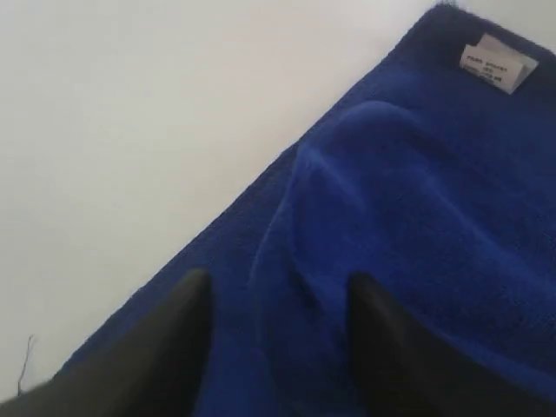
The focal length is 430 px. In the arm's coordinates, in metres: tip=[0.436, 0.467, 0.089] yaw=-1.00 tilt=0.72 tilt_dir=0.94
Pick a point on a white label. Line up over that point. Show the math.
White label: at (495, 63)
Spot straight below the gripper: (310, 312)
Gap right in the image ~ 0.081 m
Gap up in the image ~ 0.105 m
Image right, in the arm's axes = (cos(yaw), sin(yaw)) = (cos(-1.00), sin(-1.00)) = (0.540, -0.841)
Image up, in the arm's axes = (-sin(yaw), cos(yaw)) = (0.841, 0.540)
Move = gap right * image right + gap up * image up = 0.081 * (0.540, -0.841) + 0.105 * (0.841, 0.540) = (0.132, -0.011) m
Goal = tip + move = (0.436, 0.467) + (0.132, -0.011) = (0.568, 0.456) m
Distance to move = sqrt(0.132**2 + (-0.011)**2) = 0.132 m
Lined up to begin with (within 0.02 m)? 0.132 >= 0.02, so no
